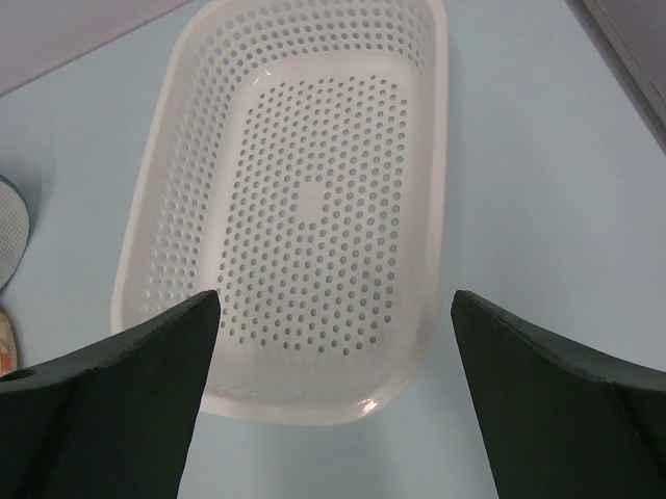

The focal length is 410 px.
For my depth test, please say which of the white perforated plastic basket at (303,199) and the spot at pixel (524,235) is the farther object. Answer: The white perforated plastic basket at (303,199) lies farther out.
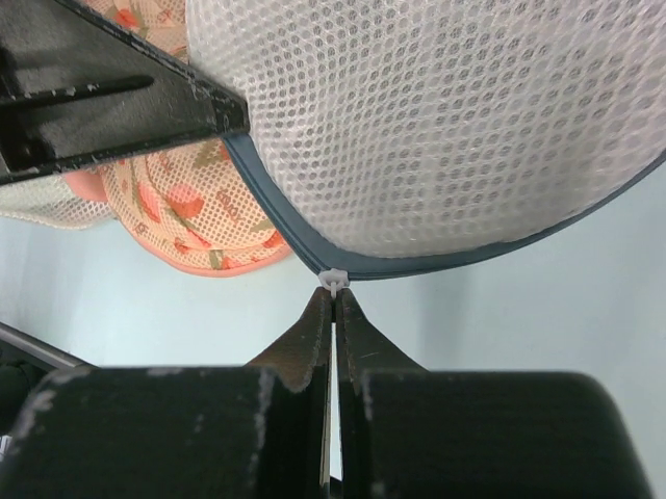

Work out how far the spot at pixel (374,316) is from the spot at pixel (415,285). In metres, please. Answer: They're about 0.032 metres apart.
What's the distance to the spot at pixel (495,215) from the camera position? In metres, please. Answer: That's 0.108 metres.
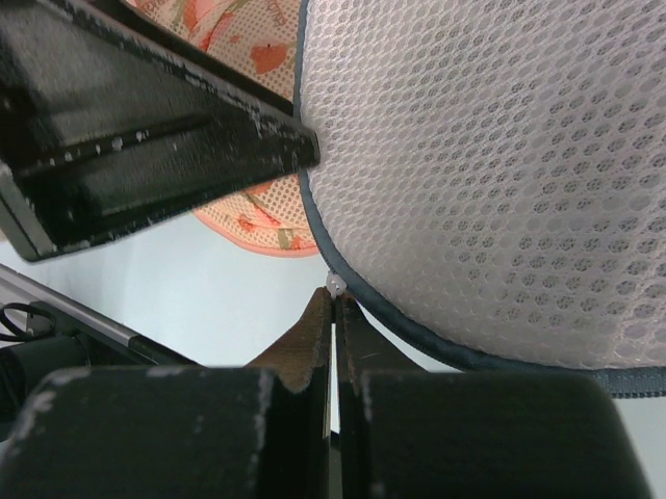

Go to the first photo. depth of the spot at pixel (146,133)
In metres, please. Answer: Depth: 0.461 metres.
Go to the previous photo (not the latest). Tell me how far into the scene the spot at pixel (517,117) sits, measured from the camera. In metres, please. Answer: Approximately 0.101 metres.
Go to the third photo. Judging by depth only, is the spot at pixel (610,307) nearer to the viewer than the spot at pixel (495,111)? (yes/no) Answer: Yes
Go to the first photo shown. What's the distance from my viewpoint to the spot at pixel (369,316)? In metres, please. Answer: It's about 0.338 metres away.
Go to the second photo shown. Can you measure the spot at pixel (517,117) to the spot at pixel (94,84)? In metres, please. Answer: Roughly 0.133 metres.
